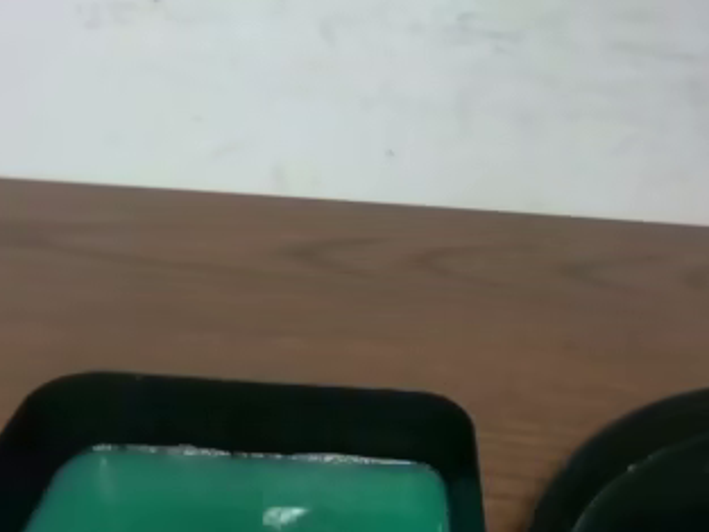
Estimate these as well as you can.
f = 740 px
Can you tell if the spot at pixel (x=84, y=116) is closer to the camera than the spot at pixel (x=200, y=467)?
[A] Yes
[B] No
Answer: B
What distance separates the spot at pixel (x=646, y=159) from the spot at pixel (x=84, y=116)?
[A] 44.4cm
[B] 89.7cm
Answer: A
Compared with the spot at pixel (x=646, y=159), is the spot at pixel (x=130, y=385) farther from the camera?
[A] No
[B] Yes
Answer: A
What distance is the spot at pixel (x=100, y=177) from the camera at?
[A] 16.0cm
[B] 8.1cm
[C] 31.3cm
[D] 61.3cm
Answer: D
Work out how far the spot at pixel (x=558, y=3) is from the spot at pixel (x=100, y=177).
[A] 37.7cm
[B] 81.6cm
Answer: A
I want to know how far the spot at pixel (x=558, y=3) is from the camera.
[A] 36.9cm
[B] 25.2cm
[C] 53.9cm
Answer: C
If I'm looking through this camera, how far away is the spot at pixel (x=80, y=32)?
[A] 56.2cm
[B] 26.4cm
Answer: A
